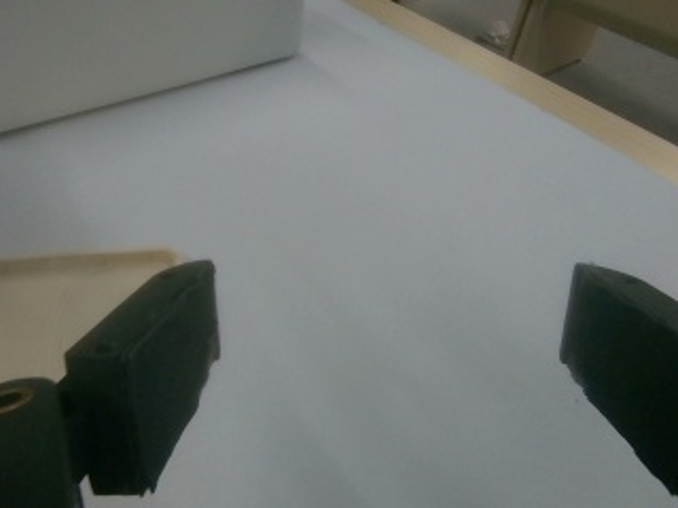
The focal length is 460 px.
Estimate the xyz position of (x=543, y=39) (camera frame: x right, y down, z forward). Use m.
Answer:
(0.800, -0.841, 1.771)

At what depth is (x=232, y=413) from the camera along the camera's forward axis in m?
0.194

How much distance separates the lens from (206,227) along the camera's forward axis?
26.3cm

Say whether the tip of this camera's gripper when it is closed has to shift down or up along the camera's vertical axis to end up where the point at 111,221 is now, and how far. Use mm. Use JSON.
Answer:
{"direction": "up", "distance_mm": 25}

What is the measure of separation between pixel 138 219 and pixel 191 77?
0.146m

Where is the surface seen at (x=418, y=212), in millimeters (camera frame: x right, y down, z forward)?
(49, -26, 284)

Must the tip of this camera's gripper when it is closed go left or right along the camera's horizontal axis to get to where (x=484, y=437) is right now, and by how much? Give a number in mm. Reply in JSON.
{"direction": "right", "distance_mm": 50}

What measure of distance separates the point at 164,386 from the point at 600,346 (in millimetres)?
78

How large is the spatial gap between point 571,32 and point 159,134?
2.059 m

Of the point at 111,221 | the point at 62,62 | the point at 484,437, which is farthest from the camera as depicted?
the point at 62,62

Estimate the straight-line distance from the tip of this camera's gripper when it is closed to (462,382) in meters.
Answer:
0.120

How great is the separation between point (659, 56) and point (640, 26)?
892 millimetres

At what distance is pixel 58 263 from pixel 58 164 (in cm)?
8.5

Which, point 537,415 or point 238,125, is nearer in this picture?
point 537,415

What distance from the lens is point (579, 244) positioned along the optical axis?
275 millimetres

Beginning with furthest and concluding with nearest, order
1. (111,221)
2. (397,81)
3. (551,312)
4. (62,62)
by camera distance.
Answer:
(397,81)
(62,62)
(111,221)
(551,312)

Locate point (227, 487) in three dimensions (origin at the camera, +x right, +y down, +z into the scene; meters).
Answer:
(-0.042, 0.089, 0.174)

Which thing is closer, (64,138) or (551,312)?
(551,312)

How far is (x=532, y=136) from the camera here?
1.154ft

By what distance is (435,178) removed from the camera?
1.009ft

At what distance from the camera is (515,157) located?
13.00 inches

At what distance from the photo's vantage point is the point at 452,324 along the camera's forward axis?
0.230 metres

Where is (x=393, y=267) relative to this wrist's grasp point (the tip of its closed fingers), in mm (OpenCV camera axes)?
(19, 1, 141)

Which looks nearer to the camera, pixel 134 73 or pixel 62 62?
pixel 62 62

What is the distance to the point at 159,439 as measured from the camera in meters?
0.072

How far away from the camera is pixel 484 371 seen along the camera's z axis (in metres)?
0.214

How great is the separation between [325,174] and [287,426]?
0.546ft
